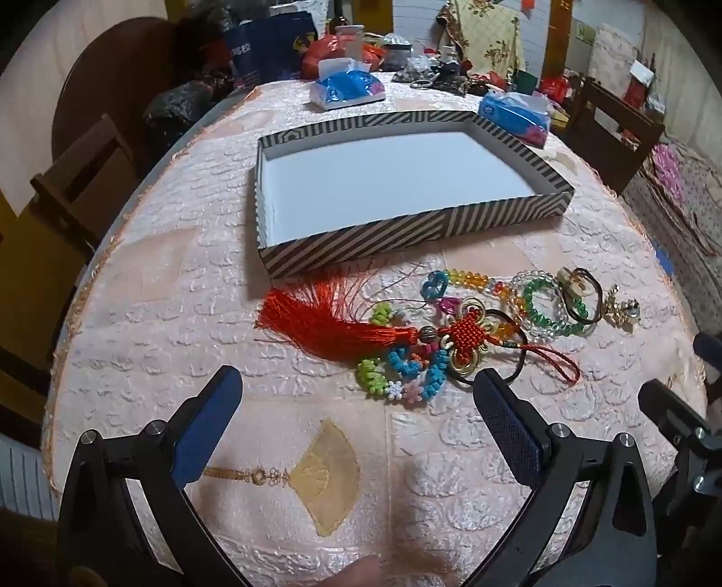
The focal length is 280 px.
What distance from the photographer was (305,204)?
0.883 feet

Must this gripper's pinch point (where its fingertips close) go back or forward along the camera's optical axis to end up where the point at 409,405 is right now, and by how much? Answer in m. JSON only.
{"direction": "forward", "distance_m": 0.030}

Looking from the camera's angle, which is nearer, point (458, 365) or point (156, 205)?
point (458, 365)

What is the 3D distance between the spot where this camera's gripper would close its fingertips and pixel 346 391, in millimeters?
46

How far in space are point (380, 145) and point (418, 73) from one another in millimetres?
456

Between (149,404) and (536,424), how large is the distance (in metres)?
0.24

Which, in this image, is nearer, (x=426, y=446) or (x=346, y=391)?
(x=426, y=446)

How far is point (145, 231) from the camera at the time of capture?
0.919 feet

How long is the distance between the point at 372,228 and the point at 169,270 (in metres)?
0.21

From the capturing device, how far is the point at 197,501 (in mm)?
122

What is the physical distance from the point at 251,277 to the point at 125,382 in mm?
153

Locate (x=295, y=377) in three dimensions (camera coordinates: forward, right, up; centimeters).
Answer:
(17.5, -4.1, -5.4)

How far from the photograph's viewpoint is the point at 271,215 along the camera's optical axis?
0.26m

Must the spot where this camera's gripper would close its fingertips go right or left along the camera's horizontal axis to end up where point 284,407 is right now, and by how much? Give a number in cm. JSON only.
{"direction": "left", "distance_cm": 4.6}

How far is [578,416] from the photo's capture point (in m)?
0.14

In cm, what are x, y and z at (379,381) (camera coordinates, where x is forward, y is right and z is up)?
(16.6, 1.4, -5.3)

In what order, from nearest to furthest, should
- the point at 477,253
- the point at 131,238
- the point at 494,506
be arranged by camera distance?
the point at 494,506, the point at 477,253, the point at 131,238

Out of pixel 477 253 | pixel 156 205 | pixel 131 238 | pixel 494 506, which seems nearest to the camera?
pixel 494 506

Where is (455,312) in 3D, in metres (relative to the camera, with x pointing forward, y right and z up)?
(0.186, 0.069, -0.012)

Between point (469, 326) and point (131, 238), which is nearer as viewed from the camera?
point (469, 326)

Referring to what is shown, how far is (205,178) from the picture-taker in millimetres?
334

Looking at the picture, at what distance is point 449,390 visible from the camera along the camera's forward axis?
164mm

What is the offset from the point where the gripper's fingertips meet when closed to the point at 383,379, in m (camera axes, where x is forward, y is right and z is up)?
(0.037, 0.017, -0.018)

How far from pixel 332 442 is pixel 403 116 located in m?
0.40

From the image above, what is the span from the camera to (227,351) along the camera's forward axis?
0.611 ft

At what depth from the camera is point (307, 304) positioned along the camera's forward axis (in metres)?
0.20

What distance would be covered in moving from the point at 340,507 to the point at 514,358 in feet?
0.49
